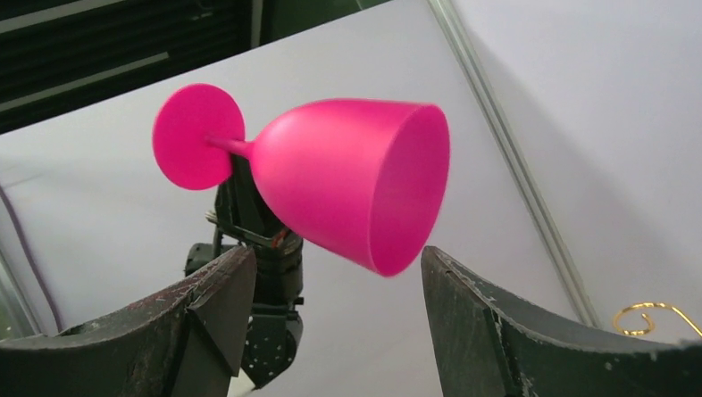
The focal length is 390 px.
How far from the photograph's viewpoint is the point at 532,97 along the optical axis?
80.8cm

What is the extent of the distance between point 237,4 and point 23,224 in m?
2.17

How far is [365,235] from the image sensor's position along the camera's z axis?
16.0 centimetres

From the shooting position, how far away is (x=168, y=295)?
94 mm

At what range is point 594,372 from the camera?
4.8 cm

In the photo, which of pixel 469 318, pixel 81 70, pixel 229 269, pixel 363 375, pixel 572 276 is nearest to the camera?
pixel 469 318

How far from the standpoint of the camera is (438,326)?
0.12 metres

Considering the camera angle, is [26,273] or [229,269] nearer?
[229,269]

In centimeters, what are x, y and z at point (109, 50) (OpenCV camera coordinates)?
(-142.1, -87.2, 223.8)

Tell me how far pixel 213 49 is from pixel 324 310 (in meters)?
2.31

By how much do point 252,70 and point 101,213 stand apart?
39.6 cm

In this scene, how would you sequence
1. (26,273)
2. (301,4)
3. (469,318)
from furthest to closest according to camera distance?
(301,4)
(26,273)
(469,318)

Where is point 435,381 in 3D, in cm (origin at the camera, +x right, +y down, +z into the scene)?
(18.2, 39.5, 82.8)

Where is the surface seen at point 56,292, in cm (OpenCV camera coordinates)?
(-52.1, 16.6, 66.8)

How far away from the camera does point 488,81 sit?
0.90 metres

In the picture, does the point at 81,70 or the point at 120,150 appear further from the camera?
the point at 81,70

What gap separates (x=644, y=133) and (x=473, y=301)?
2.389 feet

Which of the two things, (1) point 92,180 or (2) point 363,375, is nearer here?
(1) point 92,180

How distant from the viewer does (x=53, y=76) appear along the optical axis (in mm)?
2202

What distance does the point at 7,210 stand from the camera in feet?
2.16

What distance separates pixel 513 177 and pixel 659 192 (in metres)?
0.30

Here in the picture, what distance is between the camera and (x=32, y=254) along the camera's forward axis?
0.66m

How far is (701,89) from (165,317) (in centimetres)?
73.7
